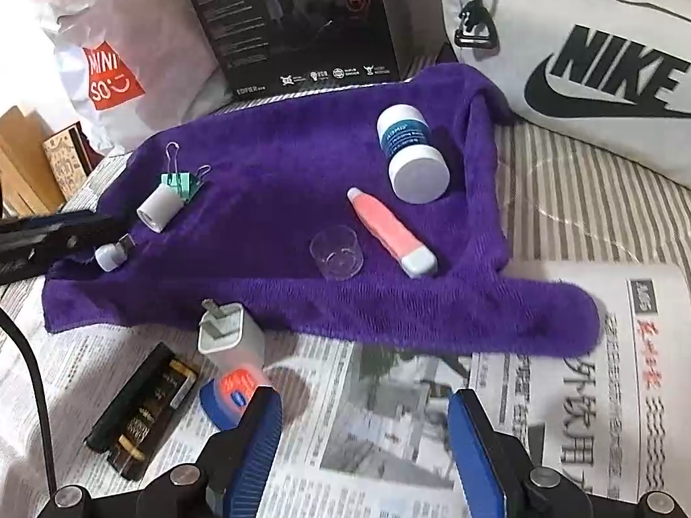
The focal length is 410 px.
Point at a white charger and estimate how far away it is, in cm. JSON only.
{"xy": [230, 338], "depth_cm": 19.4}
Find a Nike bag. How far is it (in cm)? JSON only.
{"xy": [663, 36], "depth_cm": 15.8}
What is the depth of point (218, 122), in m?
0.349
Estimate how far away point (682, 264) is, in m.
0.185
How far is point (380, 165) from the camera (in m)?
0.286
